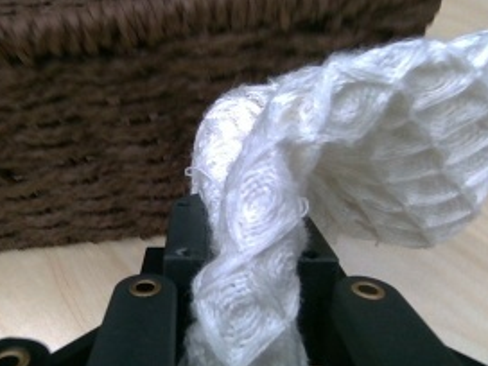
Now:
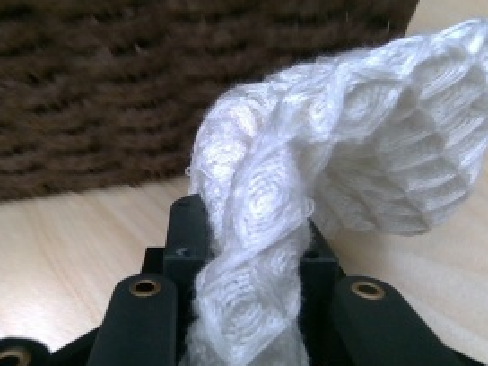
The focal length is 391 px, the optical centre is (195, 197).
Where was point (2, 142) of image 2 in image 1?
[37, 205]
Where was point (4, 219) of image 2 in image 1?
[28, 265]
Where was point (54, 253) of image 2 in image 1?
[73, 298]
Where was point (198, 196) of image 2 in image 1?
on the gripper
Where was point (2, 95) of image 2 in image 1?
[44, 172]
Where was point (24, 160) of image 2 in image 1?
[53, 218]
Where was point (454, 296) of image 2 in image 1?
hidden
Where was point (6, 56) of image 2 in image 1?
[53, 147]
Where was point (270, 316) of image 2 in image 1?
moved
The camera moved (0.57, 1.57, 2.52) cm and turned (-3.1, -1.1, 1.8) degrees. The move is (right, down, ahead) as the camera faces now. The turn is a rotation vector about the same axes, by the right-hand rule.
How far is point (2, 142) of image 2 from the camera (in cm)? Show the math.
In image 1: (37, 205)
Lens distortion: small
Corrected for the turn = (37, 205) rotated by (3.1, 1.1, -1.8) degrees = (46, 189)
Disparity in y = 189 - 142 = 47 px
Pixels from centre = 189 - 197 = -8 px
Depth = (focal length * move down - pixels from centre * move ahead) / disparity = (391 * 1.57 - (-8) * 2.52) / 47 = (613.87 - (-20.16)) / 47 = 634.03 / 47 = 13.5 cm
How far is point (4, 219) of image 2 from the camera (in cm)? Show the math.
In image 1: (28, 265)
Lens distortion: small
Corrected for the turn = (28, 265) rotated by (3.1, 1.1, -1.8) degrees = (40, 248)
Disparity in x = 40 - 4 = 36 px
Pixels from centre = 40 - 195 = -155 px
Depth = (focal length * move right - pixels from centre * move ahead) / disparity = (391 * 0.57 - (-155) * 2.52) / 36 = (222.87 - (-390.6)) / 36 = 613.47 / 36 = 17.0 cm
